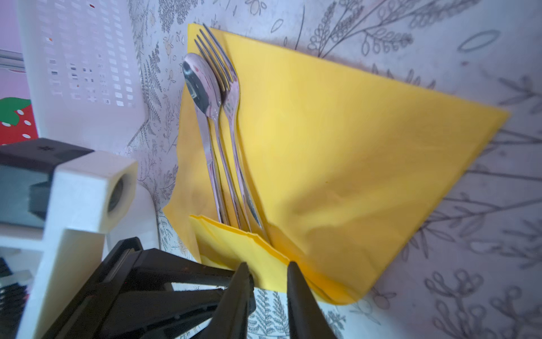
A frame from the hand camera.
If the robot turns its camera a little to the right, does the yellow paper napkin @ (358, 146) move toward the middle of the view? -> yes
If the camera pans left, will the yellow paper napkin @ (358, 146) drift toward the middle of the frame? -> no
